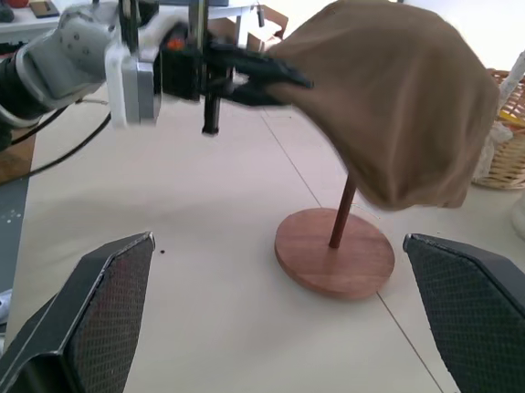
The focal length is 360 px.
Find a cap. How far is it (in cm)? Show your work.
Location: (397, 101)
Edges: (337, 152), (462, 37)
Span in pixels = sqrt((462 - 337)^2 + (152 - 37)^2) = 170 px
Real span ≈ 13.1 cm
Distance = focal length * real span / span in pixels = 360 * 13.1 / 170 = 27.7 cm
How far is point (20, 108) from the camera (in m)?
0.348
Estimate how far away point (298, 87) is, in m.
0.279
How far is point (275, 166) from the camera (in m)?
0.558
